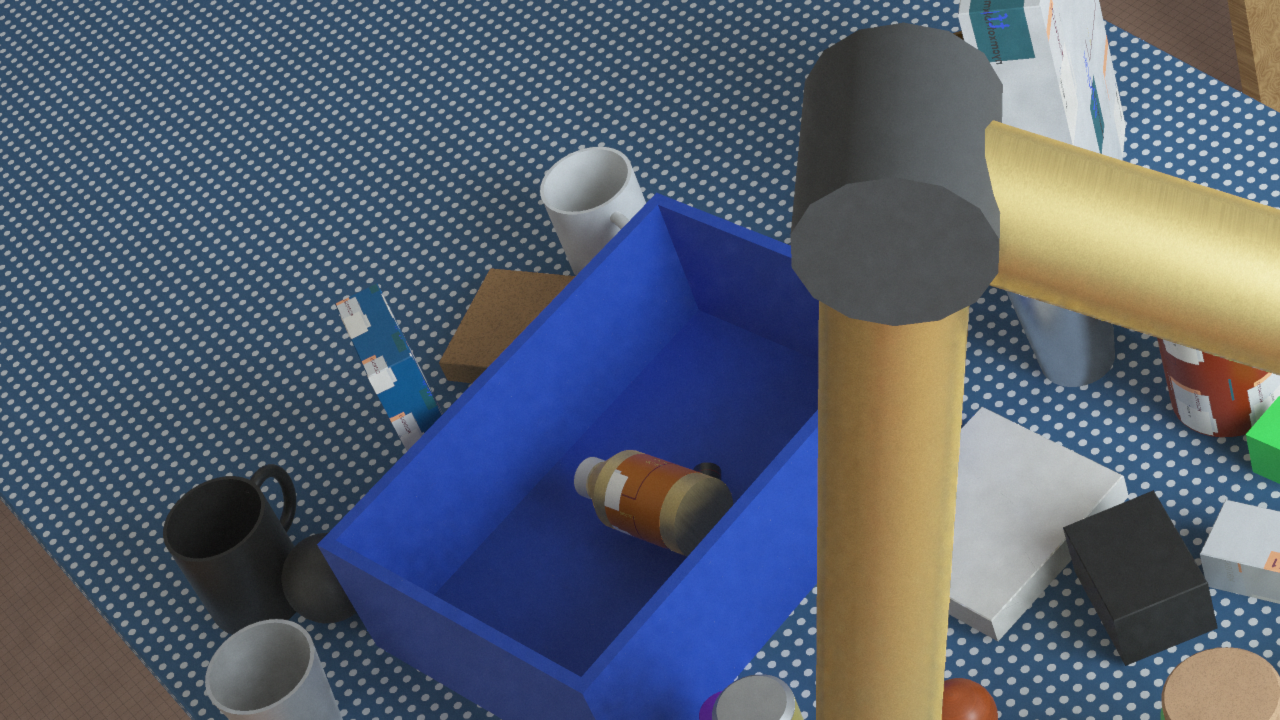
what is distance of the mug near (247, 567) to the camera
(in meters) Round it. 2.0m.
In this picture, how far from the camera is the bottle near (653, 499)? (in meters) Round it. 1.9m.
please estimate depth for the box near (1140, 578)
(in meters) Round it. 1.8m.
how far the spot at (749, 473) from the box near (1140, 578)
(in meters) Round it. 0.3m.
What is the direct line distance between the bottle near (653, 499) and the spot at (561, 182)? (in meters) Round it. 0.4m.
